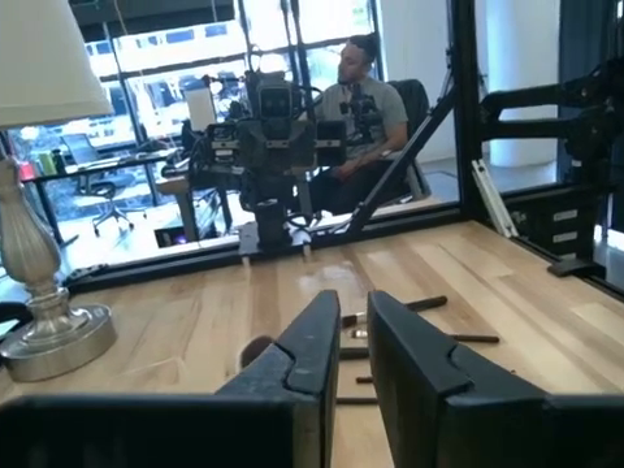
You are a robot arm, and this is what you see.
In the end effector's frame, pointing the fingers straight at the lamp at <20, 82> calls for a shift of 279 mm left and 59 mm up.
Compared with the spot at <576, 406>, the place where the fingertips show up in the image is higher.
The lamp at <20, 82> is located 417 mm from the end effector's fingertips.
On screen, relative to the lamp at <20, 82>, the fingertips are lower.
